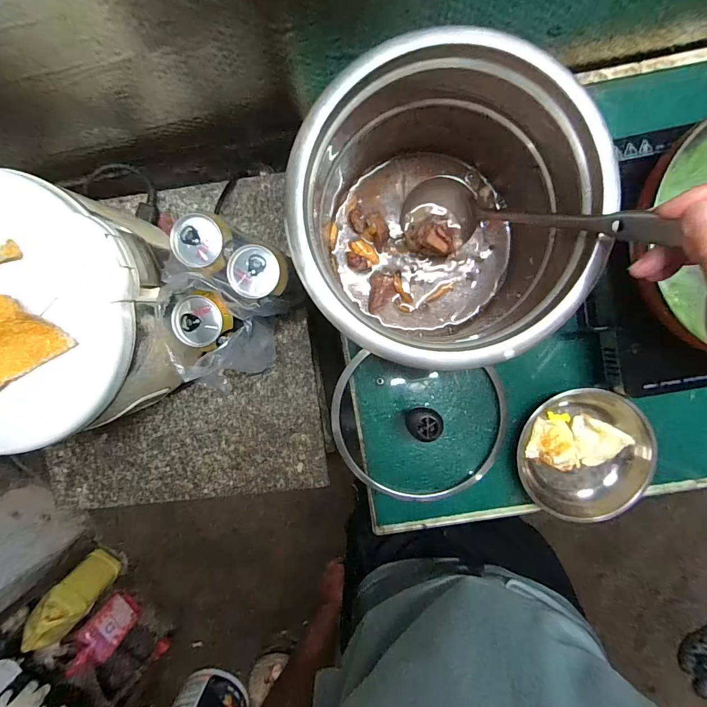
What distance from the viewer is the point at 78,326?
1.073ft

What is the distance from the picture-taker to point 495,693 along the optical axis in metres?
0.268

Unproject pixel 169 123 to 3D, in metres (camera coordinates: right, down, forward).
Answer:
(-0.230, -0.288, 0.469)

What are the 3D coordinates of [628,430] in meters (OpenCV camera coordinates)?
(0.381, 0.107, 0.521)

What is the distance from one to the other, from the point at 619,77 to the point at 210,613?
2.042 metres

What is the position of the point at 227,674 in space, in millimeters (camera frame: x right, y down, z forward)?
(-500, 1274, 1491)

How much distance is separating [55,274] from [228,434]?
330mm

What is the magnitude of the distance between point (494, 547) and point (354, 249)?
0.569m

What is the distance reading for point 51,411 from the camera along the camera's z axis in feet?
1.123

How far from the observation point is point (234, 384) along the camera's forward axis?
57.1 centimetres

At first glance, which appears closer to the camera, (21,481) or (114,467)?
(114,467)

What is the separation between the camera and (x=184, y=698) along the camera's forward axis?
1.452 m

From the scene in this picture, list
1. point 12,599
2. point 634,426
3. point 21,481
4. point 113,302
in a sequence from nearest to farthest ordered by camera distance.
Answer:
point 113,302 < point 634,426 < point 12,599 < point 21,481

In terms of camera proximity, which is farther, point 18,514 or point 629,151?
point 18,514

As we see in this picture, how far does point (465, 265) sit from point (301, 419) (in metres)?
0.322

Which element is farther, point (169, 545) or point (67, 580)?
point (169, 545)

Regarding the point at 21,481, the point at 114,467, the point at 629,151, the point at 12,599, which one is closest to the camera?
the point at 629,151

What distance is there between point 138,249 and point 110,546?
5.338 feet

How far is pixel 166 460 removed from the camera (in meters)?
0.595

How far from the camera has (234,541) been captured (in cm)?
161.3

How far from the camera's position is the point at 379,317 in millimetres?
480

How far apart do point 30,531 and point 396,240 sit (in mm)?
1573

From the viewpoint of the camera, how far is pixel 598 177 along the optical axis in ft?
0.985
